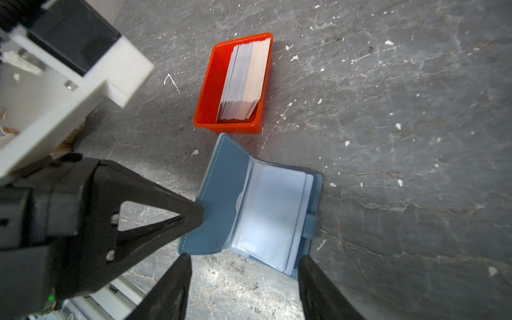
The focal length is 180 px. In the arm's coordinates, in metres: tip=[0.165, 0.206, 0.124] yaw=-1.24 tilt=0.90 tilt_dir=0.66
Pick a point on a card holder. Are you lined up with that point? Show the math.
Card holder: pixel (221, 194)
Spot straight below the gripper: (281, 248)
Error right in the image ≈ -0.046 m
Error up in the image ≈ 0.047 m
Image right, in the arm's axes = (cos(yaw), sin(yaw)) = (cos(-1.24), sin(-1.24)) = (0.325, -0.946)
Image up, in the arm's axes = (-sin(yaw), cos(yaw)) = (0.946, 0.325)
Move = error right × image right + error up × image up = -0.046 × (0.325, -0.946) + 0.047 × (0.946, 0.325) = (0.030, 0.059) m
Target = tip + move = (0.165, 0.206) + (0.030, 0.059) = (0.195, 0.265) m
Distance to move = √(0.030² + 0.059²) = 0.066 m
Lined up (within 0.02 m)? 0.066 ≥ 0.02, so no
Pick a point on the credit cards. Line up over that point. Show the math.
Credit cards: pixel (244, 80)
Spot straight below the gripper: (281, 248)
Error right in the image ≈ -0.026 m
Error up in the image ≈ 0.181 m
Image right, in the arm's axes = (cos(yaw), sin(yaw)) = (cos(-1.24), sin(-1.24)) = (0.325, -0.946)
Image up, in the arm's axes = (-sin(yaw), cos(yaw)) = (0.946, 0.325)
Move = error right × image right + error up × image up = -0.026 × (0.325, -0.946) + 0.181 × (0.946, 0.325) = (0.163, 0.083) m
Target = tip + move = (0.165, 0.206) + (0.163, 0.083) = (0.328, 0.289) m
Distance to move = √(0.163² + 0.083²) = 0.183 m
Lined up to begin with (within 0.02 m)? 0.183 ≥ 0.02, so no
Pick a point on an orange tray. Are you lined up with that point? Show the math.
Orange tray: pixel (206, 91)
Spot straight below the gripper: (281, 248)
Error right in the image ≈ -0.088 m
Error up in the image ≈ 0.193 m
Image right, in the arm's axes = (cos(yaw), sin(yaw)) = (cos(-1.24), sin(-1.24)) = (0.325, -0.946)
Image up, in the arm's axes = (-sin(yaw), cos(yaw)) = (0.946, 0.325)
Move = error right × image right + error up × image up = -0.088 × (0.325, -0.946) + 0.193 × (0.946, 0.325) = (0.154, 0.146) m
Target = tip + move = (0.165, 0.206) + (0.154, 0.146) = (0.319, 0.352) m
Distance to move = √(0.154² + 0.146²) = 0.212 m
Lined up (within 0.02 m)? 0.212 ≥ 0.02, so no
